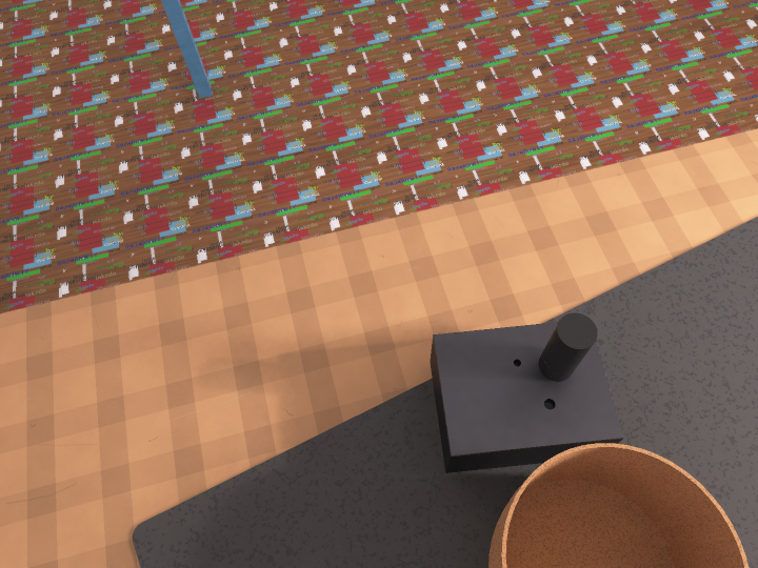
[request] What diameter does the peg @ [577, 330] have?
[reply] ~0.023 m
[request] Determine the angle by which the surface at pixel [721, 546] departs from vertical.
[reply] ~0 degrees
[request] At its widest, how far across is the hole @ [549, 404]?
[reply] ~0.007 m
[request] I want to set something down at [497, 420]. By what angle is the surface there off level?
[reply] ~0 degrees
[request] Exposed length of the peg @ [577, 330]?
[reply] ~0.057 m
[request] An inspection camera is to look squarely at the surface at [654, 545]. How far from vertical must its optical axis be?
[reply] ~0 degrees
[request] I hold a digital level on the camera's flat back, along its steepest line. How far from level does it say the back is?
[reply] ~28 degrees
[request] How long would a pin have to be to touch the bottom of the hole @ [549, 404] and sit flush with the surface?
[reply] ~0.007 m
